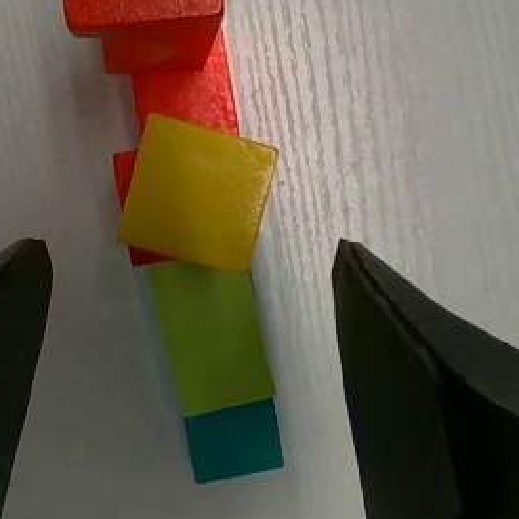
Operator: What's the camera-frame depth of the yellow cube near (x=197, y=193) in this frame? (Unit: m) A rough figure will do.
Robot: I'd estimate 0.14m.
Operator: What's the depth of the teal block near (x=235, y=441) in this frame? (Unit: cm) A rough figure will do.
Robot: I'd say 20cm.
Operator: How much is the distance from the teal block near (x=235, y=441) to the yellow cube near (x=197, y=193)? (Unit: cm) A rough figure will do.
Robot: About 9cm apart.
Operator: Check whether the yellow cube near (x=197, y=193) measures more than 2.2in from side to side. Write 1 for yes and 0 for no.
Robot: 0
